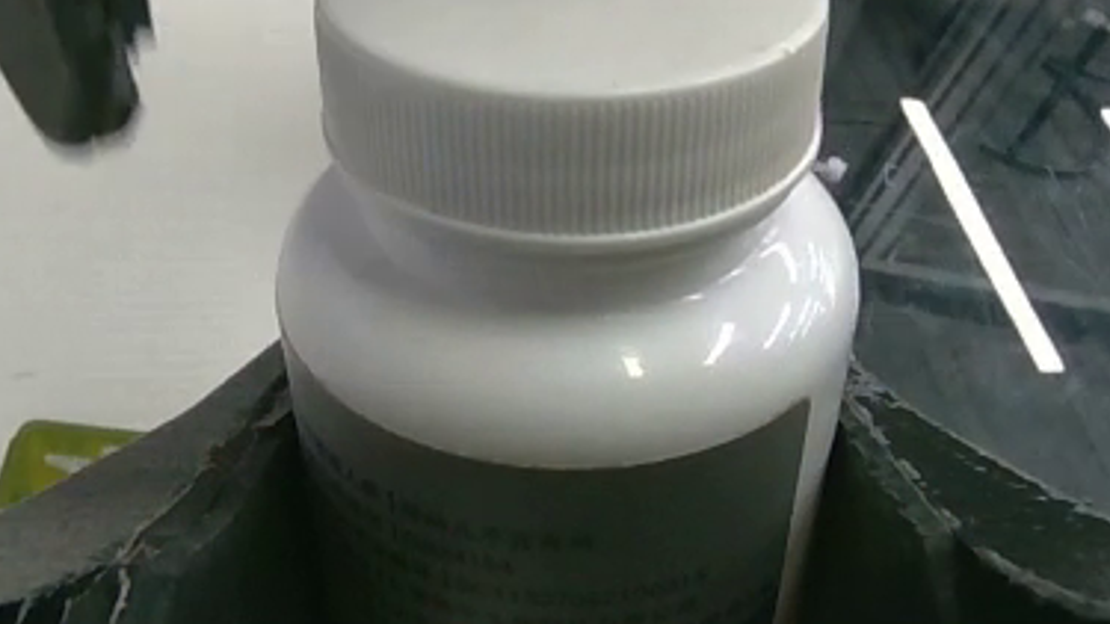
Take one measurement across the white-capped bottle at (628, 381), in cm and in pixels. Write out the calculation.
Real size ≈ 4.4 cm
Edge pixels: (291, 381), (845, 381)
Size in pixels = 845 − 291 = 554 px
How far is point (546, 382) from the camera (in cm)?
8.2
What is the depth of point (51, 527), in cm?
8.1
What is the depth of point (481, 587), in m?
0.091
